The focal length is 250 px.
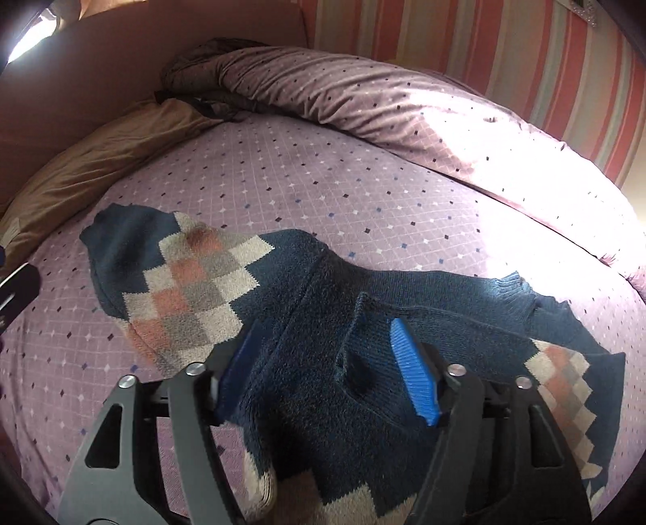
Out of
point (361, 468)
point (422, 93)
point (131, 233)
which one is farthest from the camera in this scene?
point (422, 93)

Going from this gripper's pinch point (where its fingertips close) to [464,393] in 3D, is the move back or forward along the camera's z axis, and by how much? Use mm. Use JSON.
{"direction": "back", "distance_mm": 71}

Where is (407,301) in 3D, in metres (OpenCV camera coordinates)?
(0.086, 0.043, 0.241)

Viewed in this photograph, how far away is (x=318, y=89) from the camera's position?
0.467 meters

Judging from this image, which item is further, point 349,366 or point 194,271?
point 194,271

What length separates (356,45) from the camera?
1052 millimetres

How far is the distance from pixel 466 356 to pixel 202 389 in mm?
227

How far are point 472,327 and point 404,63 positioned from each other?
1.433m

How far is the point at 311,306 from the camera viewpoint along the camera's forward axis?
21.3 cm

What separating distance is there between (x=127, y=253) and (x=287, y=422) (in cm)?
26.5

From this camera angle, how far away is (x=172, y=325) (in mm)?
197

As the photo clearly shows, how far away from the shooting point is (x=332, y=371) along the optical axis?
0.184m

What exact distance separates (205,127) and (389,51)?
1.154 metres

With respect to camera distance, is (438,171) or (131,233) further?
(438,171)

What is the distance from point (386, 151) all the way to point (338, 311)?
0.404 m

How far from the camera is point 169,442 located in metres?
0.128

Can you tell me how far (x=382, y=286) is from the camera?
0.253 metres

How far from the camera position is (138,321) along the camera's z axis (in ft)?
0.629

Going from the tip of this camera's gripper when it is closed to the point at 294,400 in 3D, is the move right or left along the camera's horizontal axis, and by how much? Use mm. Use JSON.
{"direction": "left", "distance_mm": 22}

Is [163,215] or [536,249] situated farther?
[536,249]

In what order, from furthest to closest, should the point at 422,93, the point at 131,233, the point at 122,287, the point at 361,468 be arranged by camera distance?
1. the point at 422,93
2. the point at 131,233
3. the point at 122,287
4. the point at 361,468

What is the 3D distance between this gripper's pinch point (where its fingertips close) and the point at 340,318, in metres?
0.089

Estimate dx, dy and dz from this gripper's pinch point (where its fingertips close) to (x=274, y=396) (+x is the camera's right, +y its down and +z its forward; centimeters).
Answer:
(-3.6, 6.3, 3.0)

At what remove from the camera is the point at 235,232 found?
0.299m

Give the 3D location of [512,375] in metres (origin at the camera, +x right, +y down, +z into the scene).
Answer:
(0.191, 0.118, 0.177)

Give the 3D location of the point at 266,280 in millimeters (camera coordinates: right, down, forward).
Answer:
(-52, 20, 223)

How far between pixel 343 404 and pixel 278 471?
0.239 ft
